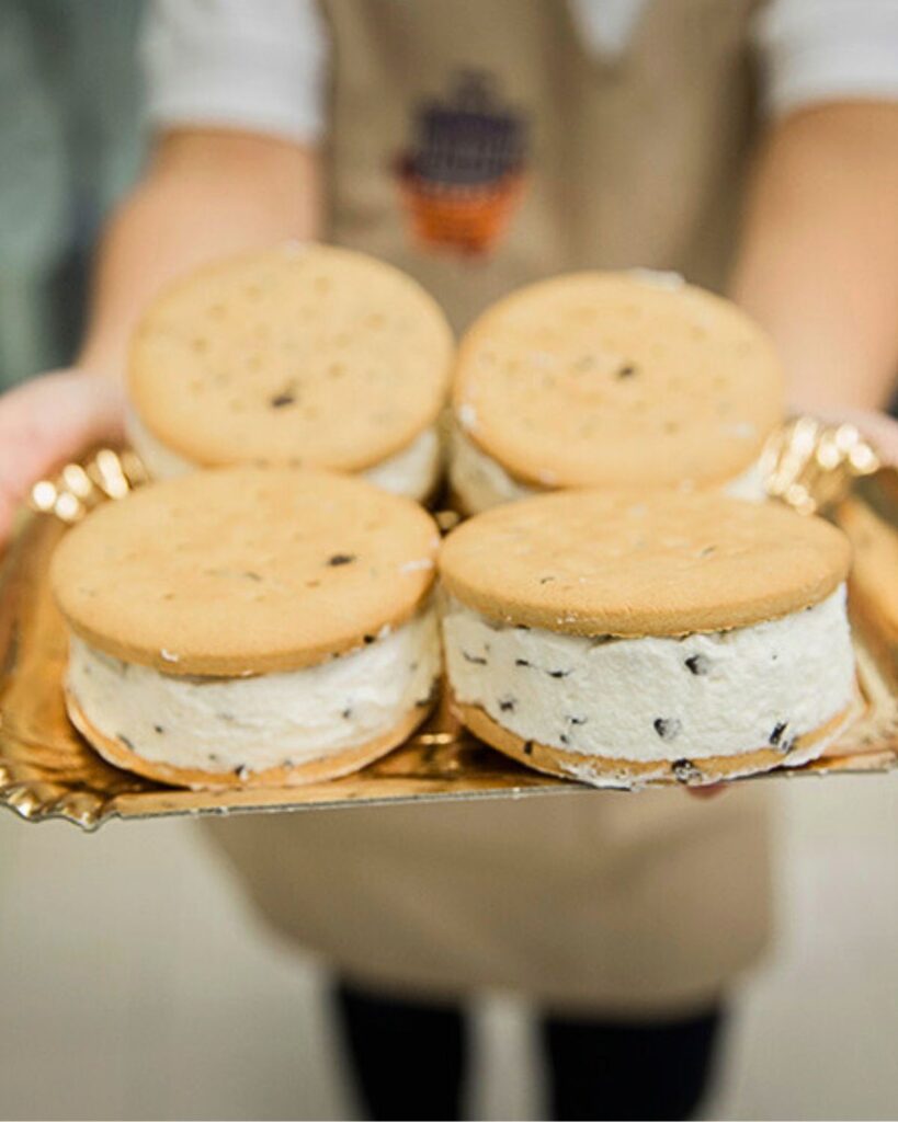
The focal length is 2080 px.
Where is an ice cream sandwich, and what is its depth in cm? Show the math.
Position in the image: (649, 636)
Endpoints: (443, 621), (851, 649)
Apparent size = √((851 − 443)² + (649 − 621)²) = 409 px
Actual size ≈ 9.2 cm
Depth = focal length × actual size / apparent size = 2080 × 9.2 / 409 = 46.8 cm
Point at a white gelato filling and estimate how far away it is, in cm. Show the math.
Position in the image: (656, 683)
Endpoints: (451, 683), (851, 683)
Apparent size = 851 − 451 = 400 px
Actual size ≈ 9.0 cm
Depth = focal length × actual size / apparent size = 2080 × 9.0 / 400 = 46.8 cm
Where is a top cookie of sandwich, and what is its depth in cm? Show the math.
Position in the image: (643, 561)
Endpoints: (440, 564), (848, 561)
Apparent size = √((848 − 440)² + (564 − 561)²) = 408 px
Actual size ≈ 9.2 cm
Depth = focal length × actual size / apparent size = 2080 × 9.2 / 408 = 46.9 cm
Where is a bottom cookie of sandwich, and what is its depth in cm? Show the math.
Position in the image: (647, 768)
Endpoints: (455, 714), (815, 758)
Apparent size = √((815 − 455)² + (758 − 714)²) = 363 px
Actual size ≈ 8.2 cm
Depth = focal length × actual size / apparent size = 2080 × 8.2 / 363 = 47.0 cm
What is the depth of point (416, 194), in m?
0.685
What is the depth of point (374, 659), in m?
0.483
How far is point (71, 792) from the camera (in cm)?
47.4
